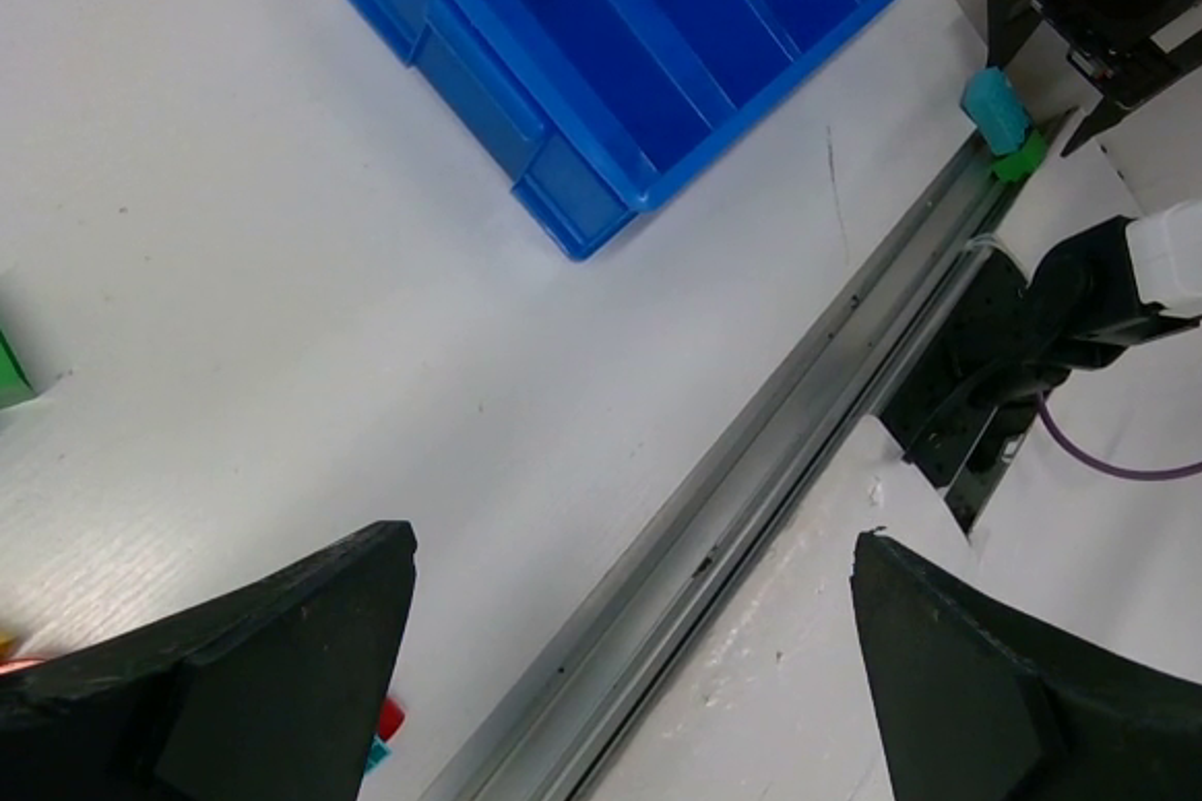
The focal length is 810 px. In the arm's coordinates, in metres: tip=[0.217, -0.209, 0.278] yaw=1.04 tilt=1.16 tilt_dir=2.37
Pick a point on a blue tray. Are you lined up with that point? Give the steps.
Blue tray: pixel (604, 73)
Where the gripper would land if it went straight down: (377, 597)
Offset right in the picture ~ 0.094 m
Offset up in the picture ~ 0.292 m
Picture right, in the arm's axes = (cos(yaw), sin(yaw)) = (cos(1.04), sin(1.04)) = (0.506, 0.862)
Picture up, in the arm's axes = (-sin(yaw), cos(yaw)) = (-0.862, 0.506)
Move = offset right * picture right + offset up * picture up = 0.094 * (0.506, 0.862) + 0.292 * (-0.862, 0.506) = (-0.204, 0.229) m
New position = tip + move = (0.217, -0.209) + (-0.204, 0.229) = (0.013, 0.020) m
Length of the move = sqrt((-0.204)**2 + 0.229**2) = 0.307 m
Lined up (within 0.02 m)? 0.307 >= 0.02, so no
